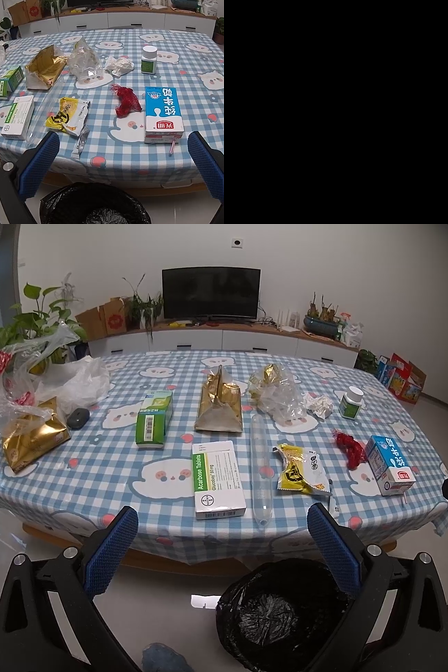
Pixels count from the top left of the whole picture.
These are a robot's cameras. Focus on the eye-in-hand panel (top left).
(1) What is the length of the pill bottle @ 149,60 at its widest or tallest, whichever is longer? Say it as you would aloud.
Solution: Eight centimetres
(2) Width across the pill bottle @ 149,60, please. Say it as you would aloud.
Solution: Four centimetres
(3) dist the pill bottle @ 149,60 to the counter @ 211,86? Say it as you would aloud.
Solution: Eighteen centimetres
